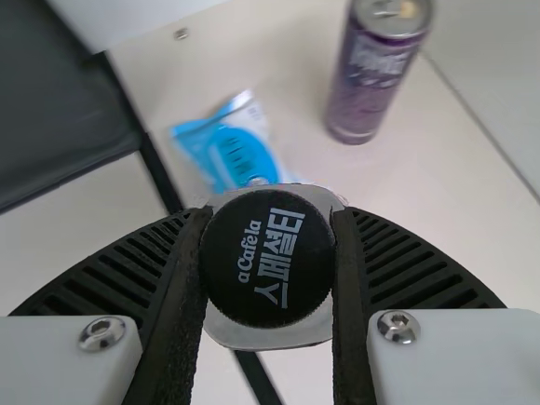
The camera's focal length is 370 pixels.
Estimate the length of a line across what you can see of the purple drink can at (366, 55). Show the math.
Actual size ≈ 4.9 cm
Endpoints: (340, 50), (409, 65)
Size in the image = √((409 − 340)² + (65 − 50)²) = 71 px
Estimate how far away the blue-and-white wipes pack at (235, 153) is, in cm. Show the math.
Actual size ≈ 6.2 cm
Endpoints: (200, 171), (267, 138)
Size in the image = √((267 − 200)² + (171 − 138)²) = 75 px
Depth = focal length × actual size / size in the image = 370 × 6.2 / 75 = 30.6 cm
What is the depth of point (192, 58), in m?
0.394
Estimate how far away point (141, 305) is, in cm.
7.5
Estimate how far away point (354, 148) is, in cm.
36.8
